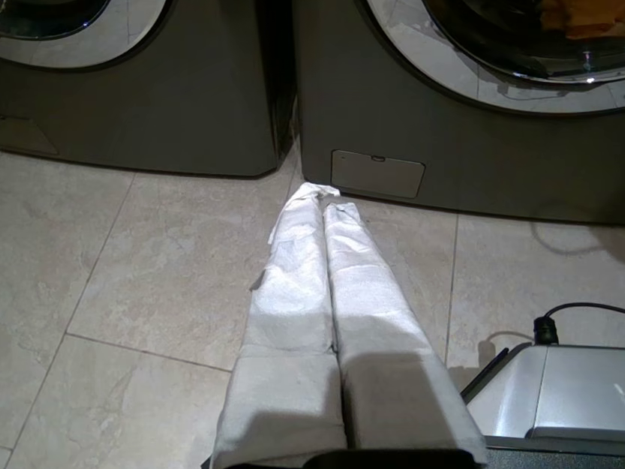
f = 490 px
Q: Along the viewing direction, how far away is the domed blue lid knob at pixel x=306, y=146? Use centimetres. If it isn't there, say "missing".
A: missing
Q: Depth to the floor tiles at pixel x=58, y=301, please. Use centimetres. If it isn't there, say "missing".
A: 105.9 cm
Q: For this image, is the camera closer to the spot at pixel x=102, y=281 or not, when compared with the spot at pixel x=109, y=71? Reply YES or NO.
A: NO
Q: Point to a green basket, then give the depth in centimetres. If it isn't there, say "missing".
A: missing
